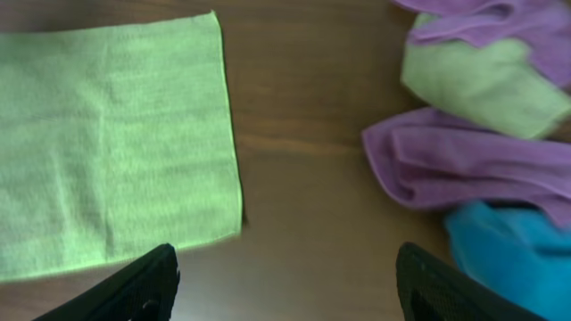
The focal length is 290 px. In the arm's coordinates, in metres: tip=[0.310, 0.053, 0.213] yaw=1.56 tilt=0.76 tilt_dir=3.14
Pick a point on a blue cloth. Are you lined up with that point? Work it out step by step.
Blue cloth: pixel (510, 248)
Where the gripper would land if lowered vertically: (284, 259)
Error right in the image ≈ 0.192 m
Error up in the image ≈ 0.010 m
Image right, in the arm's axes = (cos(yaw), sin(yaw)) = (cos(1.56), sin(1.56)) = (0.011, 1.000)
Image up, in the arm's axes = (-sin(yaw), cos(yaw)) = (-1.000, 0.011)
Move = error right × image right + error up × image up = 0.192 × (0.011, 1.000) + 0.010 × (-1.000, 0.011) = (-0.008, 0.192) m
Goal = tip + move = (0.310, 0.053) + (-0.008, 0.192) = (0.302, 0.245) m
Length of the move = √((-0.008)² + 0.192²) = 0.192 m
Lined up (within 0.02 m)? 0.192 ≥ 0.02, so no
